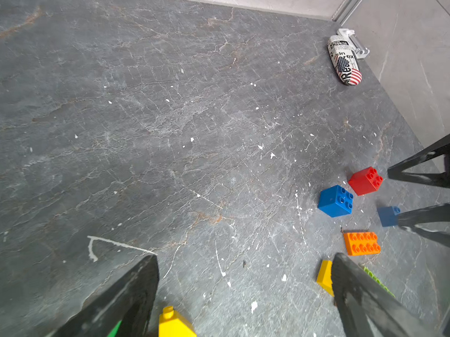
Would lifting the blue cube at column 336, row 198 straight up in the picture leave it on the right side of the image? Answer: yes
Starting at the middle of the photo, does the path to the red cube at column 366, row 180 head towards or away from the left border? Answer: away from
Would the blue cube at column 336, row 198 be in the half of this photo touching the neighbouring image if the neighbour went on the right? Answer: yes
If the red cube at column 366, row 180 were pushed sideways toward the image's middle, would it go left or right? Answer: left
